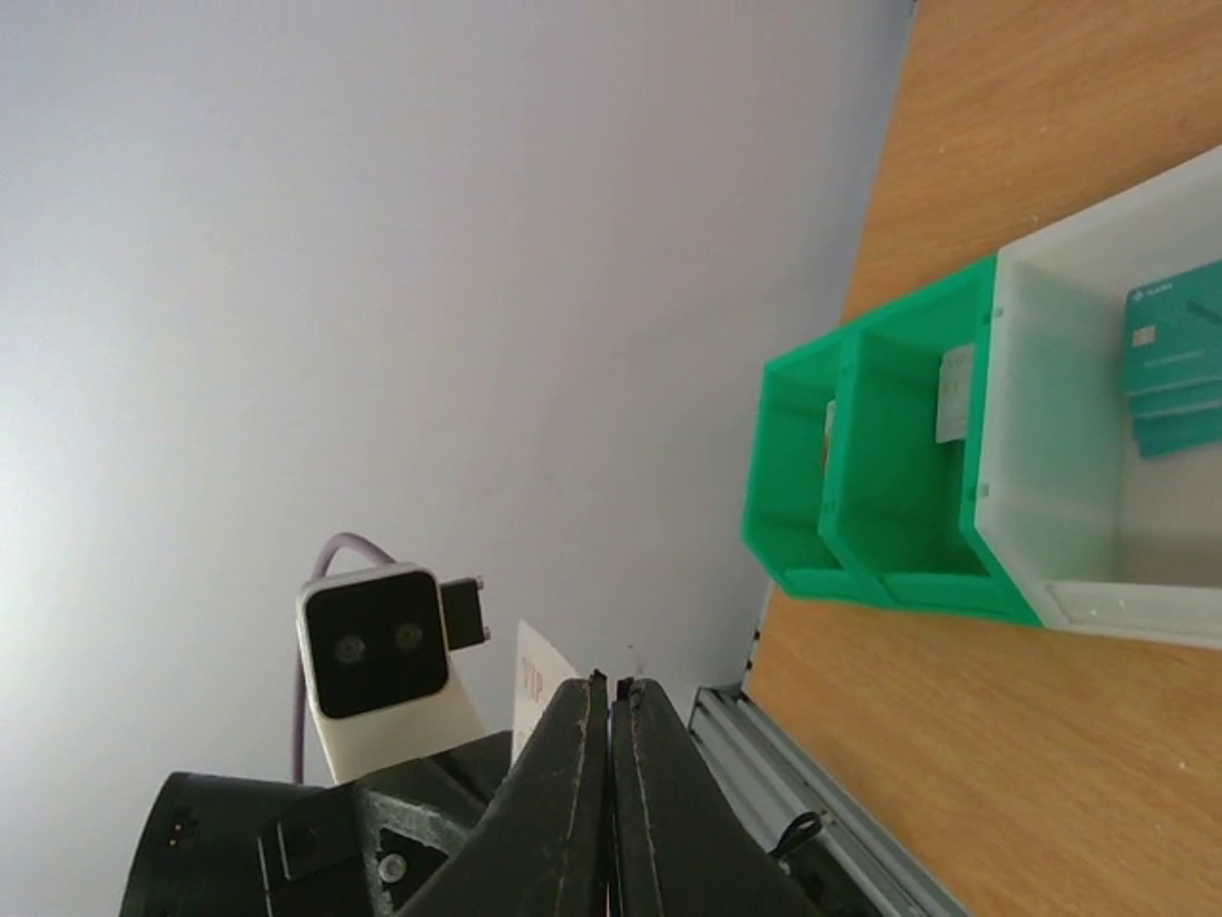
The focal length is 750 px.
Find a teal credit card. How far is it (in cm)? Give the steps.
Position in the image: (1175, 363)
Edges: (1172, 277), (1172, 388)
Size in pixels = 388 - 277 = 111 px
Physical size: about 5.3 cm
Distance from the camera = focal length * physical size / size in pixels = 750 * 5.3 / 111 = 35.8 cm
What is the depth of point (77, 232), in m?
0.559
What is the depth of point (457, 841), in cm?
17.0
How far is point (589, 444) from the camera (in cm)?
68.8
